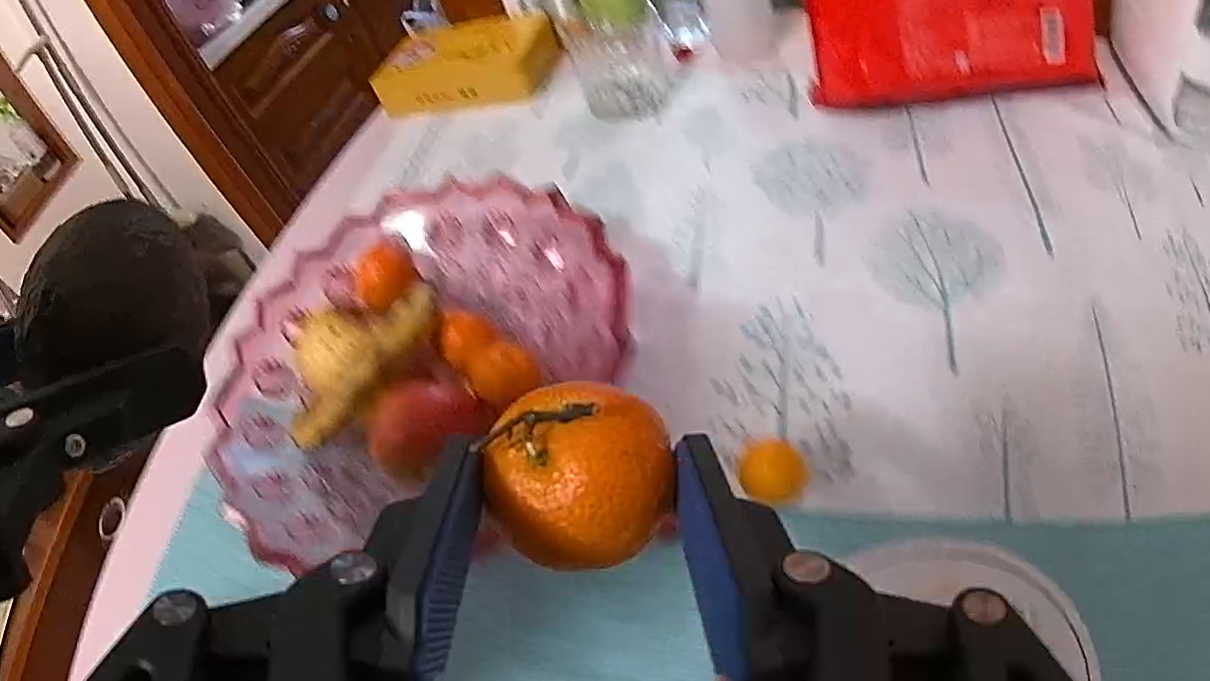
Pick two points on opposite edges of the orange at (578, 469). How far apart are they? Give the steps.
Actual span ≈ 3.6 cm
Edge pixels: (578, 382), (578, 569)
Span in pixels = 569 - 382 = 187 px
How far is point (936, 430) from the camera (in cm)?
28.5
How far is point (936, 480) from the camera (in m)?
0.269
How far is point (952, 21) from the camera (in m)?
0.377
